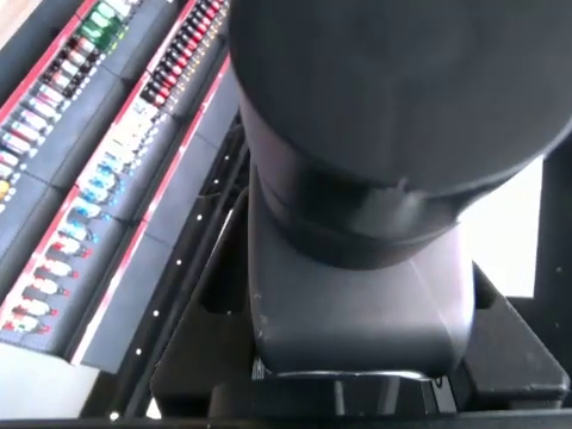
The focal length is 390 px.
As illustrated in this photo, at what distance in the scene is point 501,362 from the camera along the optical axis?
7.4cm

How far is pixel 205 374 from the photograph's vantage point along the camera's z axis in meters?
0.074

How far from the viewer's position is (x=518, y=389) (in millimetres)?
70

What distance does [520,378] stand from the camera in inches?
2.83

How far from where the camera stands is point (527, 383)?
71mm

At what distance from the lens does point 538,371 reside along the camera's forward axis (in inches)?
2.88
